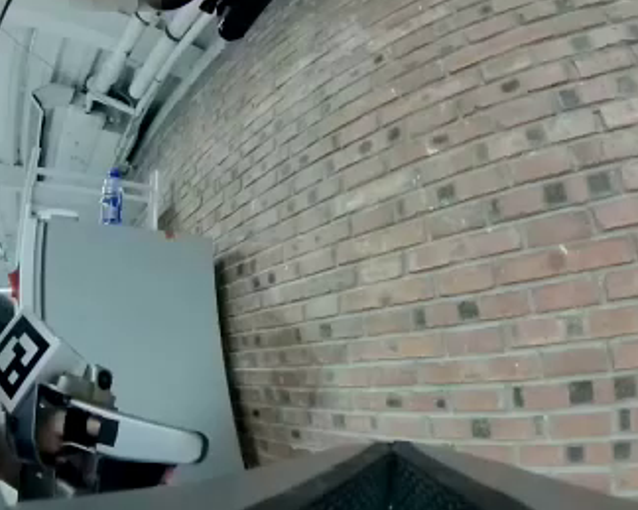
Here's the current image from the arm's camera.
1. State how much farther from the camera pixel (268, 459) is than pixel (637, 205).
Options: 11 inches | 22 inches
22 inches
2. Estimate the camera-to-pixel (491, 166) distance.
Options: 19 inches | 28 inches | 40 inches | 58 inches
19 inches
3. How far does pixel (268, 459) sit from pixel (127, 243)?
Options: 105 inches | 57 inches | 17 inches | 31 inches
31 inches
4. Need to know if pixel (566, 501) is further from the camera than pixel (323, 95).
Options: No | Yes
No
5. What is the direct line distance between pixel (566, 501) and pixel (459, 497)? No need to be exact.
1 inch
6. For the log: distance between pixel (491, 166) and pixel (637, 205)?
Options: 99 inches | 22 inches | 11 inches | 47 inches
11 inches
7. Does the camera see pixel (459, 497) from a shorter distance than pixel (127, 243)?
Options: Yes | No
Yes
